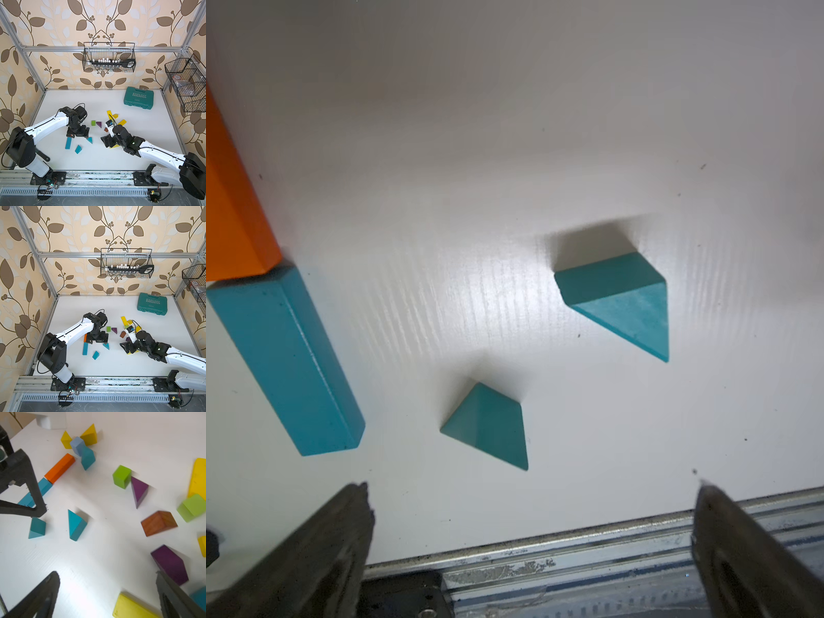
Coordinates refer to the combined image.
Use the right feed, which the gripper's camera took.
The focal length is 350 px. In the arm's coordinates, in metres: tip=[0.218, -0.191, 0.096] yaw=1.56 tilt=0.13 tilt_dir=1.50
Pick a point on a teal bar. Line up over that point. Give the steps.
Teal bar: at (284, 358)
Spot straight below the gripper: (508, 332)
Gap right in the picture ≈ -0.097 m
Gap up in the picture ≈ 0.003 m
Picture right, in the arm's axes = (cos(yaw), sin(yaw)) = (cos(1.56), sin(1.56)) = (0.011, 1.000)
Picture up, in the arm's axes = (-sin(yaw), cos(yaw)) = (-1.000, 0.011)
Move = gap right · picture right + gap up · picture up = -0.097 · (0.011, 1.000) + 0.003 · (-1.000, 0.011) = (-0.004, -0.097) m
Target = tip + move = (0.218, -0.191) + (-0.004, -0.097) = (0.214, -0.288) m
Distance to move = √((-0.004)² + (-0.097)²) = 0.097 m
Lined up before the move (within 0.02 m)? 0.097 ≥ 0.02, so no
